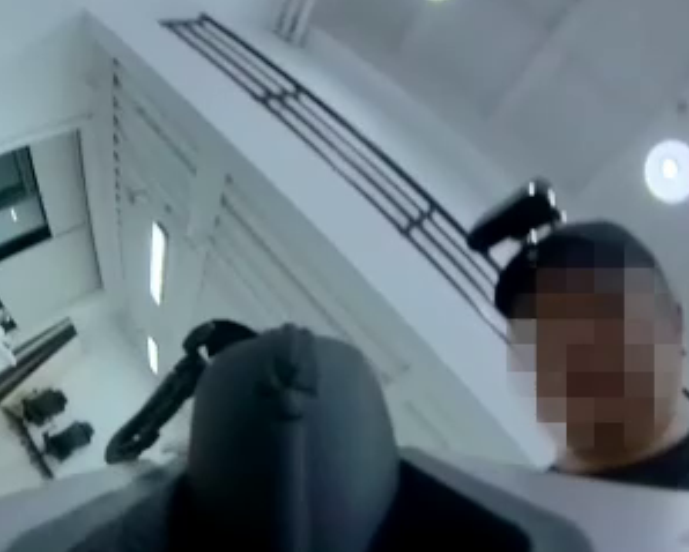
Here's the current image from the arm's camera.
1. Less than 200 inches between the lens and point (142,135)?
yep
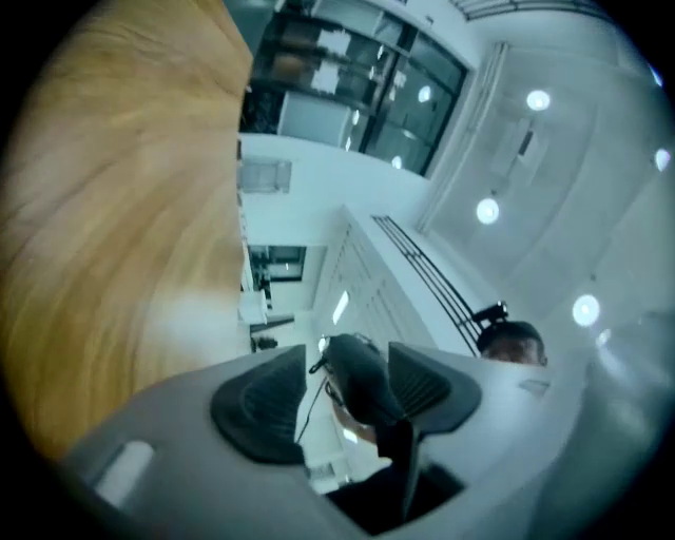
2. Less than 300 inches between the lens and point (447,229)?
yep
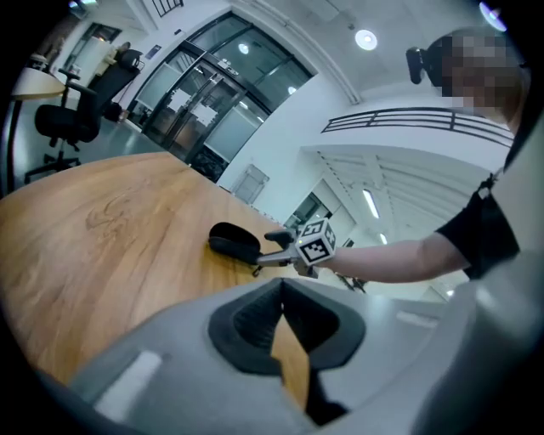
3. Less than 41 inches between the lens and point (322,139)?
nope
